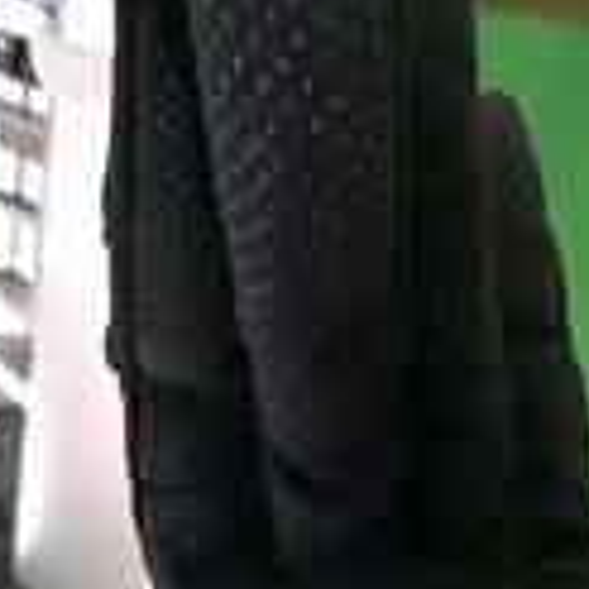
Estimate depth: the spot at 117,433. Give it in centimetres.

Depth: 316.3 centimetres.

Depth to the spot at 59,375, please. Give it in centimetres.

It's 340.3 centimetres away.

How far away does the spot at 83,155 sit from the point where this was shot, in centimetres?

Depth: 332.3 centimetres.

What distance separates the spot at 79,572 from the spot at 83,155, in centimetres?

About 132.3 centimetres.

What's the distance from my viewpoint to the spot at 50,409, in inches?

Close to 135.4 inches.

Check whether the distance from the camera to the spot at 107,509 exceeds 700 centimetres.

No

